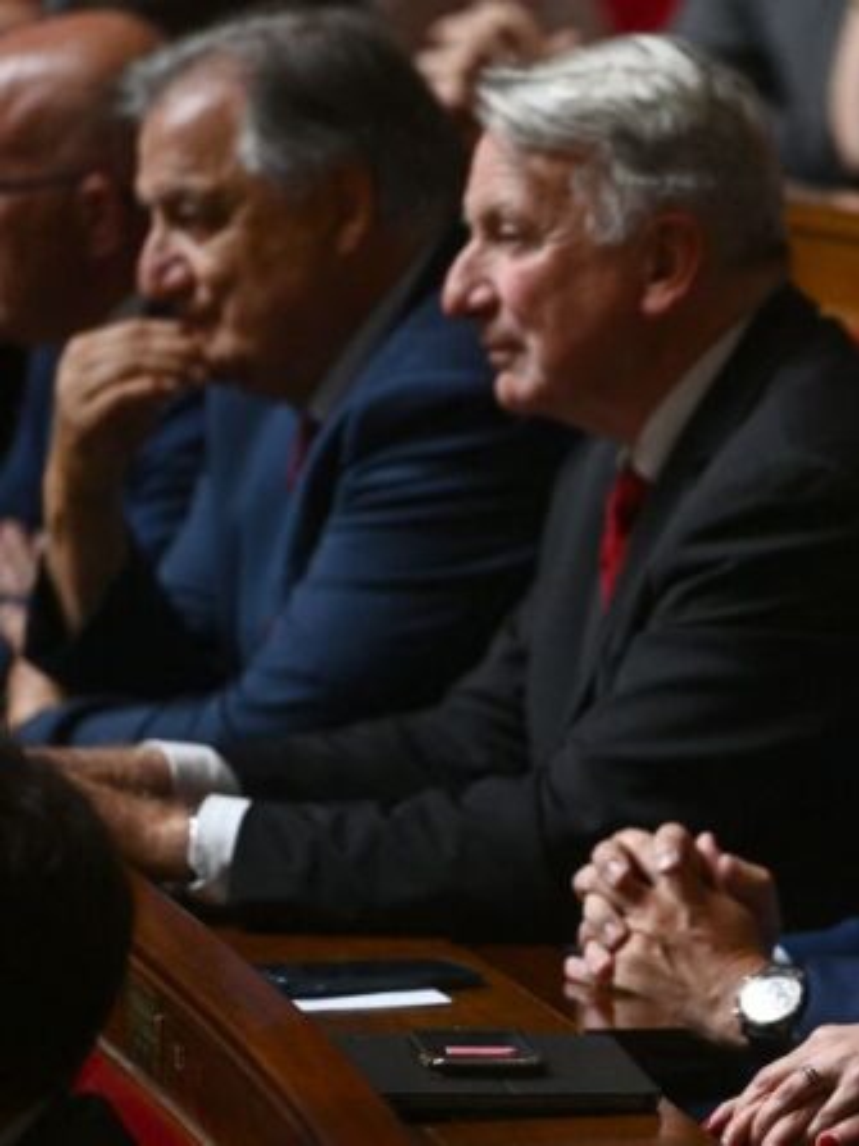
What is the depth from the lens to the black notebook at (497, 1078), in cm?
464.7
